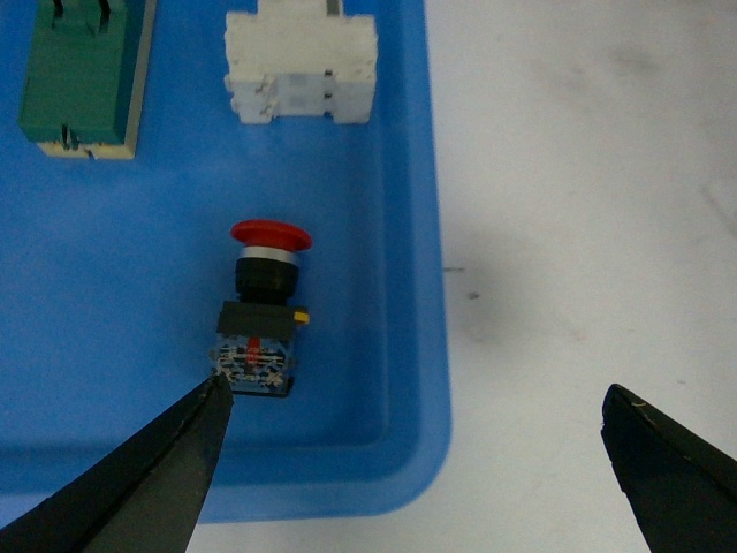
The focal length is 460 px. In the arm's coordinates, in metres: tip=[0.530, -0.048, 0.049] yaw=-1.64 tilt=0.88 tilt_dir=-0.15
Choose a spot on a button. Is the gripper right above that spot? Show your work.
Button: at (263, 312)
Where the gripper would land: (355, 417)
Error right in the picture: about -0.044 m
Error up in the picture: about 0.040 m
Picture right, in the arm's axes = (cos(yaw), sin(yaw)) = (cos(-1.64), sin(-1.64)) = (-0.069, -0.998)
Picture up, in the arm's axes = (-sin(yaw), cos(yaw)) = (0.998, -0.069)
Move = error right * picture right + error up * picture up = -0.044 * (-0.069, -0.998) + 0.040 * (0.998, -0.069) = (0.043, 0.041) m
Goal = tip + move = (0.530, -0.048) + (0.043, 0.041) = (0.573, -0.007) m
Distance to move = sqrt(0.043^2 + 0.041^2) = 0.059 m
Lined up (within 0.02 m)? 0.059 >= 0.02, so no
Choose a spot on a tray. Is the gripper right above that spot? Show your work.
Tray: at (432, 289)
Where the gripper would land: (355, 417)
Error right in the picture: about 0.032 m
Error up in the picture: about 0.055 m
Picture right, in the arm's axes = (cos(yaw), sin(yaw)) = (cos(-1.64), sin(-1.64)) = (-0.069, -0.998)
Picture up, in the arm's axes = (-sin(yaw), cos(yaw)) = (0.998, -0.069)
Move = error right * picture right + error up * picture up = 0.032 * (-0.069, -0.998) + 0.055 * (0.998, -0.069) = (0.053, -0.036) m
Goal = tip + move = (0.530, -0.048) + (0.053, -0.036) = (0.583, -0.084) m
Distance to move = sqrt(0.053^2 + (-0.036)^2) = 0.064 m
Lined up (within 0.02 m)? 0.064 >= 0.02, so no
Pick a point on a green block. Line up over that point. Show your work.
Green block: at (81, 81)
Where the gripper would land: (355, 417)
Error right in the picture: about -0.140 m
Error up in the picture: about 0.150 m
Picture right, in the arm's axes = (cos(yaw), sin(yaw)) = (cos(-1.64), sin(-1.64)) = (-0.069, -0.998)
Picture up, in the arm's axes = (-sin(yaw), cos(yaw)) = (0.998, -0.069)
Move = error right * picture right + error up * picture up = -0.140 * (-0.069, -0.998) + 0.150 * (0.998, -0.069) = (0.159, 0.129) m
Goal = tip + move = (0.530, -0.048) + (0.159, 0.129) = (0.689, 0.081) m
Distance to move = sqrt(0.159^2 + 0.129^2) = 0.205 m
Already lined up (within 0.02 m)? 0.205 >= 0.02, so no
